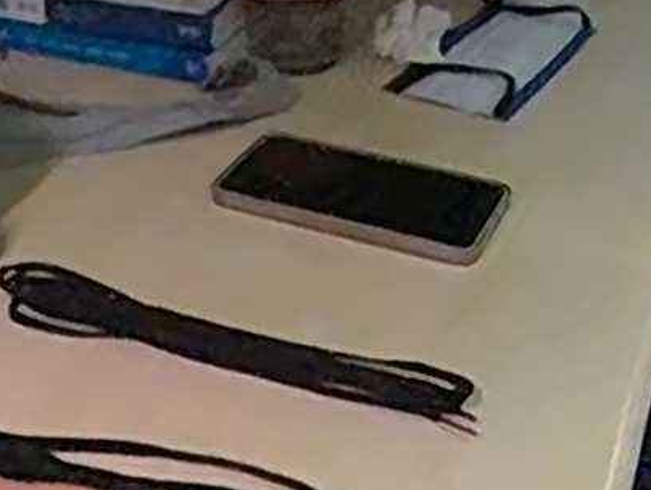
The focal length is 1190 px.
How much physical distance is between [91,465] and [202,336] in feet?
0.312

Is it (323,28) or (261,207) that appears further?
(323,28)

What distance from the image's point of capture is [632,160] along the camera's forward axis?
1.130 metres

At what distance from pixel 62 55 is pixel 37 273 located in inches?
11.45

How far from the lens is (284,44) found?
2.726ft

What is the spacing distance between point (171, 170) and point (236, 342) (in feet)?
0.539

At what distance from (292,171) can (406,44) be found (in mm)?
180

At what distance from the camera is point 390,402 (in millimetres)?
530

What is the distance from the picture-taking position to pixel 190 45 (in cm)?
80.0

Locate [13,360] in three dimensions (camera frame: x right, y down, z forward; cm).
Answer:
(-14.5, 5.3, 56.0)

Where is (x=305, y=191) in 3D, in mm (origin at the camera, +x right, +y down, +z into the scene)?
(-12, -32, 711)

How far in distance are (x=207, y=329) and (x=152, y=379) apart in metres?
0.037

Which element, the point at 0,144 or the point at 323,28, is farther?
the point at 323,28

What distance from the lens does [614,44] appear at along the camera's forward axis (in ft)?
3.434

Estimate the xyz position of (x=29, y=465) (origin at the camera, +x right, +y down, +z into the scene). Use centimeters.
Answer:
(-12.0, 8.9, 49.1)

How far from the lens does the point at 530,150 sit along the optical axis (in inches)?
43.89

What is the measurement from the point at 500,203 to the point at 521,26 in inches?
11.47

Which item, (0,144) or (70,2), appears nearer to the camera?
(0,144)

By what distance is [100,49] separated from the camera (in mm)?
829

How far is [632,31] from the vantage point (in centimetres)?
103.8

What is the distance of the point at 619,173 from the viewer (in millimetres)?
1135
